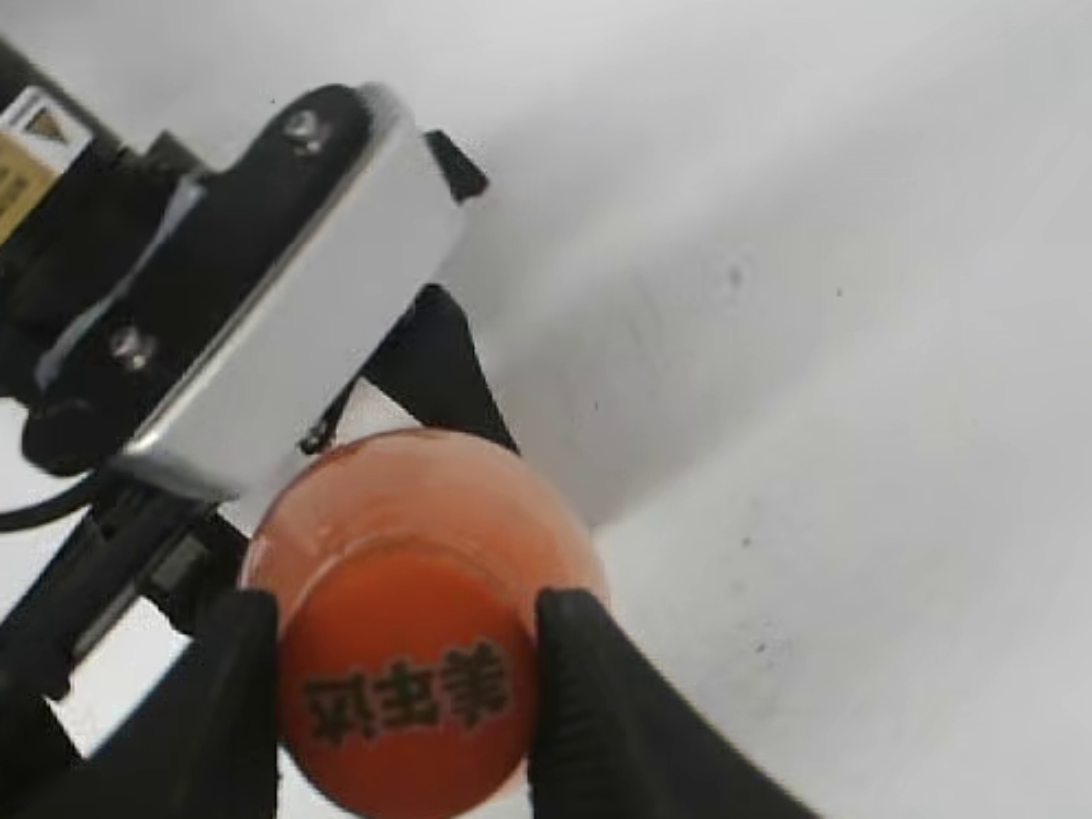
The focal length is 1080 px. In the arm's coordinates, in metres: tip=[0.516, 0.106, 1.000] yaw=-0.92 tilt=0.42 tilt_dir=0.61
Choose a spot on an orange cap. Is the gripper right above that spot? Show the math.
Orange cap: pixel (405, 712)
Spot straight below the gripper: (410, 675)
Offset right in the picture ≈ -0.001 m
Offset up in the picture ≈ -0.003 m
Picture right, in the arm's axes = (cos(yaw), sin(yaw)) = (cos(-0.92), sin(-0.92)) = (0.606, -0.796)
Picture up, in the arm's axes = (-sin(yaw), cos(yaw)) = (0.796, 0.606)
Move = offset right × picture right + offset up × picture up = -0.001 × (0.606, -0.796) + (-0.003) × (0.796, 0.606) = (-0.003, -0.001) m
Goal = tip + move = (0.516, 0.106) + (-0.003, -0.001) = (0.513, 0.105) m
Distance to move = √((-0.003)² + (-0.001)²) = 0.003 m
Lined up (within 0.02 m)? 0.003 < 0.02, so yes
